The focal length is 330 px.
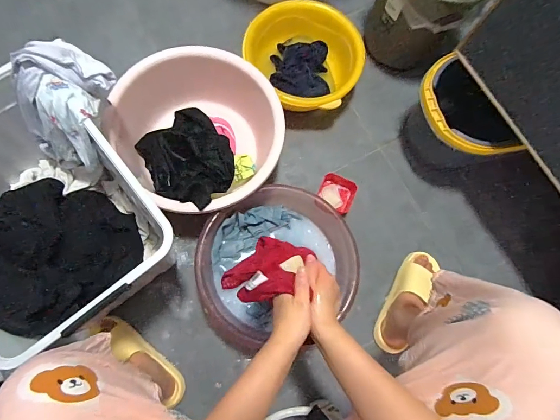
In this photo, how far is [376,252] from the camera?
0.824 meters

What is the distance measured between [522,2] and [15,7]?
3.983 ft

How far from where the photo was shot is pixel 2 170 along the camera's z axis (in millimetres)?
684

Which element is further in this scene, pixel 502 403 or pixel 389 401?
pixel 389 401

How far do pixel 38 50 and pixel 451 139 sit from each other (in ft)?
2.619

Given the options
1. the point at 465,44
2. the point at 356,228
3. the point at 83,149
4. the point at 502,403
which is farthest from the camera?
the point at 356,228

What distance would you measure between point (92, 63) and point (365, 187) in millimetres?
634

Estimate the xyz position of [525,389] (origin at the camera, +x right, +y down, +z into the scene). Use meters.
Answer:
(0.245, 0.182, 0.346)

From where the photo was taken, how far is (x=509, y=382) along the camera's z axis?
347 millimetres

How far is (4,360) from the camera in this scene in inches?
17.73

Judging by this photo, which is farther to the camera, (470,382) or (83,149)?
(83,149)

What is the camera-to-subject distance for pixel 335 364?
0.432 m

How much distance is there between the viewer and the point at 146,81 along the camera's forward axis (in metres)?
0.760

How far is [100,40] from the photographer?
0.910m

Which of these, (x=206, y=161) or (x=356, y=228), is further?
(x=356, y=228)

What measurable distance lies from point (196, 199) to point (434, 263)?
22.81 inches

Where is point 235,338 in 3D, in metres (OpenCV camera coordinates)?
(-0.100, 0.283, 0.712)

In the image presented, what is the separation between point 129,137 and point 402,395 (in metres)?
0.748

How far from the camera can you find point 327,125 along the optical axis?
900 mm

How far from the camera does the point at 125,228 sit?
0.781m

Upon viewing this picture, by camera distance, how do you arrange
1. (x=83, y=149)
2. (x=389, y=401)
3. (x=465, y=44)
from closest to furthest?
(x=389, y=401) → (x=83, y=149) → (x=465, y=44)

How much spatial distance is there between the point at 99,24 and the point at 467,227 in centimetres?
113.6

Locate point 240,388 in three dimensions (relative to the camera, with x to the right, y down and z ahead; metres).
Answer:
(-0.048, 0.211, 0.379)
